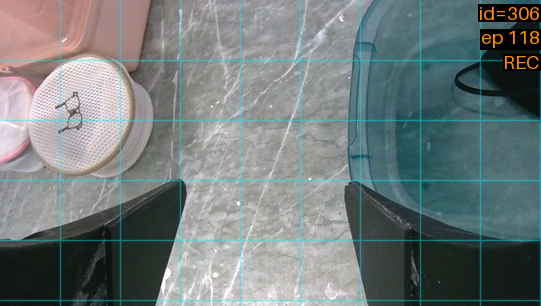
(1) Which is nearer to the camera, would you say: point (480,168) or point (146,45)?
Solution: Pretty sure it's point (480,168).
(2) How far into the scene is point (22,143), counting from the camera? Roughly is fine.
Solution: It's roughly 0.43 m from the lens.
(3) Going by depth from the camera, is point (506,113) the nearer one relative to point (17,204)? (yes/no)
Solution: yes
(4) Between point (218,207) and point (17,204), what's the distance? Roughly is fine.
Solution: About 0.47 m, straight-line.
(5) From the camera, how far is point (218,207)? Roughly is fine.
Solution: Roughly 0.36 m.
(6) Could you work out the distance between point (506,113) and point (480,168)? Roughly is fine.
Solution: roughly 0.06 m
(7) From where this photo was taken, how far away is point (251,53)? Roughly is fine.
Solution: I'd estimate 0.39 m.
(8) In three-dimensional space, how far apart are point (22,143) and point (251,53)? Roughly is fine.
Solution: It's about 0.39 m.
